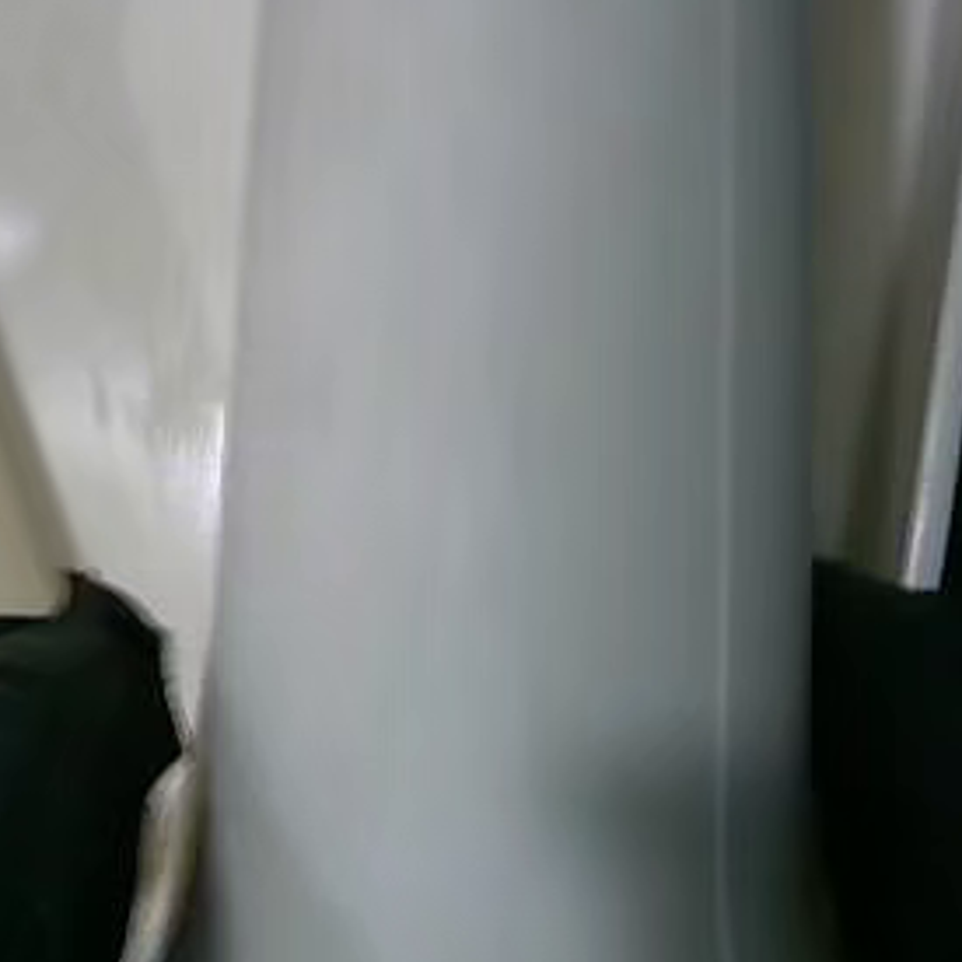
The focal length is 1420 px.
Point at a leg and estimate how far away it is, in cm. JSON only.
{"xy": [505, 550], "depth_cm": 7.7}
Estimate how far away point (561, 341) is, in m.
0.079
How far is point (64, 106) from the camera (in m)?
0.154
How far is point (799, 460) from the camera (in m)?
0.087
